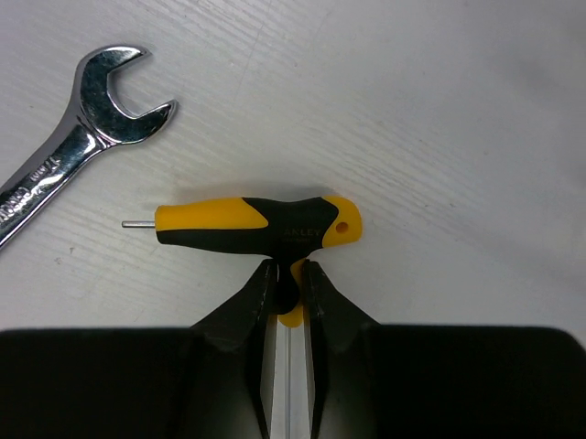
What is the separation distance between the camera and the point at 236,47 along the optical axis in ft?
0.426

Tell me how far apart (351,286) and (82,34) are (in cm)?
14.2

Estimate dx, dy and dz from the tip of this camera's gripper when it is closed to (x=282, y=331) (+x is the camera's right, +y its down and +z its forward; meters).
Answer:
(-0.003, 0.031, 0.016)

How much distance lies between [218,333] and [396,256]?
0.106m

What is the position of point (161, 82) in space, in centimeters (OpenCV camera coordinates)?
(-4.7, -4.9, 13.1)

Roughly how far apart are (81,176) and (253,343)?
107 mm

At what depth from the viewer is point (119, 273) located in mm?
149

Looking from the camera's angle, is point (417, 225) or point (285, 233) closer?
point (285, 233)

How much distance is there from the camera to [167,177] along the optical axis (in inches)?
5.53

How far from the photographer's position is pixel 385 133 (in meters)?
0.144

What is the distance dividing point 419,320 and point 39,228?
16.9cm

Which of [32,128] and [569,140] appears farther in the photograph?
[569,140]

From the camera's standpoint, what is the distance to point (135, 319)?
0.511ft

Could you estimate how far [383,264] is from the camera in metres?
0.160

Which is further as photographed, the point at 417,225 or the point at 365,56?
the point at 417,225

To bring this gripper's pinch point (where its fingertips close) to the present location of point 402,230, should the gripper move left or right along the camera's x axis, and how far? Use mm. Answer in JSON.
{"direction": "right", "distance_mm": 49}

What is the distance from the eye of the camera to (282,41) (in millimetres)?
131

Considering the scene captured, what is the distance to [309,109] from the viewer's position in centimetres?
13.8

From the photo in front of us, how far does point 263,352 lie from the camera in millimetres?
84

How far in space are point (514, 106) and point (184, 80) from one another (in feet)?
0.430

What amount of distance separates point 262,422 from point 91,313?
0.106 meters

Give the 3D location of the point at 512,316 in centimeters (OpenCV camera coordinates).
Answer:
(10.9, 4.8, 17.5)

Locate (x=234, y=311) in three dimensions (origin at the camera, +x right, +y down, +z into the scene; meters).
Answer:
(-0.014, 0.023, 0.090)

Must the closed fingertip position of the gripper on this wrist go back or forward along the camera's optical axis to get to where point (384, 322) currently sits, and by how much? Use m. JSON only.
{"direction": "forward", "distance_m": 0.020}

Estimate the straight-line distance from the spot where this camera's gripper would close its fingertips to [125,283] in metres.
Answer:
0.069
